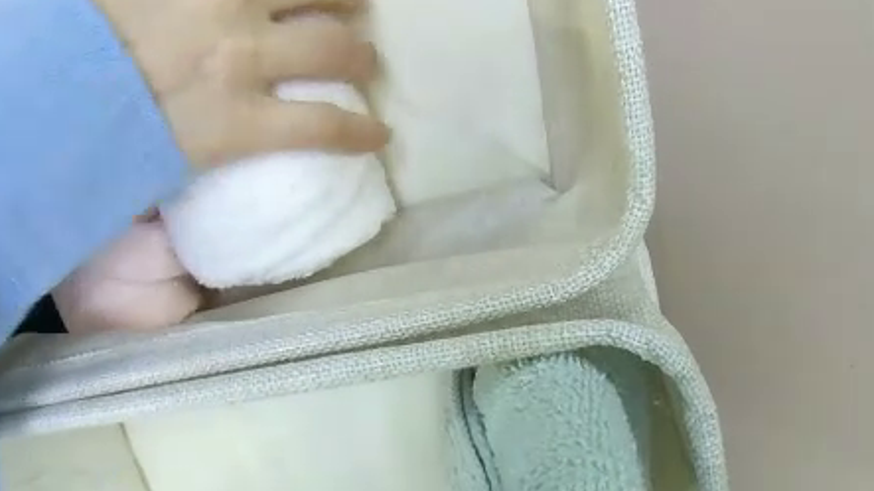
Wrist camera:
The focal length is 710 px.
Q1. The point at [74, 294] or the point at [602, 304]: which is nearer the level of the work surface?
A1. point at [74, 294]

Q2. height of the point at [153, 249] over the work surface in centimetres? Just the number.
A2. 8.4

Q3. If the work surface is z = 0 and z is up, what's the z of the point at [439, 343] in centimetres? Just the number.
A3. 13.9

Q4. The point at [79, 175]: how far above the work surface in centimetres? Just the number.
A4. 13.6

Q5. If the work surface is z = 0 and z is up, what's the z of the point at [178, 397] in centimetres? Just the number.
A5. 13.8

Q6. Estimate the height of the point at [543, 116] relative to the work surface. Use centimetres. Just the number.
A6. 0.0

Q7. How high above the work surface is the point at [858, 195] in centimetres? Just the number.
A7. 0.0

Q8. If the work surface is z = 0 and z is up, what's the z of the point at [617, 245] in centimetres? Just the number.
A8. 13.6

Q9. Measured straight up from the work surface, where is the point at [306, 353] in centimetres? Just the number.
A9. 13.7

